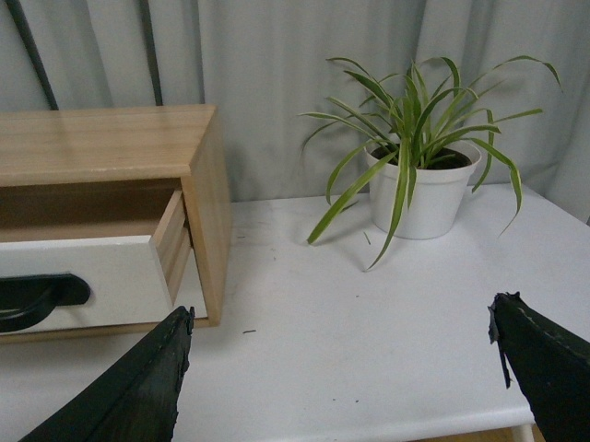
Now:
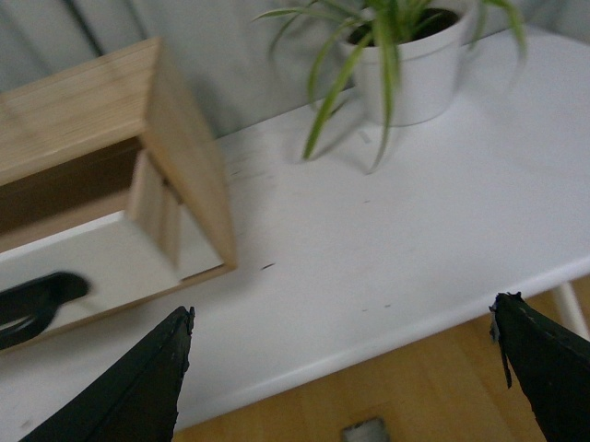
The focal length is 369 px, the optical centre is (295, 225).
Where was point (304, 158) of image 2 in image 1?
[308, 242]
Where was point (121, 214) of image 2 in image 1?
[146, 238]
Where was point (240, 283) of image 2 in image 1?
[217, 340]
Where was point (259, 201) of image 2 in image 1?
[256, 268]
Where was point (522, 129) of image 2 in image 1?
[508, 270]
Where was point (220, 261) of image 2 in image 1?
[206, 313]
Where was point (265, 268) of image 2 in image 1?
[247, 333]
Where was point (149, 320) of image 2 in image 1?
[116, 353]
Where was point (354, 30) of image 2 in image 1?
[379, 147]
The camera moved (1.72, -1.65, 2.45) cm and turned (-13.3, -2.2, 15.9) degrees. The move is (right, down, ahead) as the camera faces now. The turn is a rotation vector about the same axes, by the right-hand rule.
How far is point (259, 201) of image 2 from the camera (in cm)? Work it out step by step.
In image 1: (256, 268)
Lens distortion: small
With the camera's turn undone = (256, 268) rotated by (13.3, 2.2, -15.9) degrees = (272, 190)
Shift in x = 272 - 259 = 13 px
Pixels from centre = 272 - 295 = -23 px
Depth = (focal length · move right - pixels from centre · move ahead) / shift = (369 · 1.72 - (-23) · 2.45) / 13 = (634.68 - (-56.35)) / 13 = 691.03 / 13 = 53.2 cm
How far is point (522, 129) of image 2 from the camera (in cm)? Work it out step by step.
In image 1: (508, 270)
Lens distortion: small
With the camera's turn undone = (508, 270) rotated by (13.3, 2.2, -15.9) degrees = (523, 120)
Shift in y = 120 - 129 = -9 px, too small to triangulate
Depth ≈ 49.3 cm
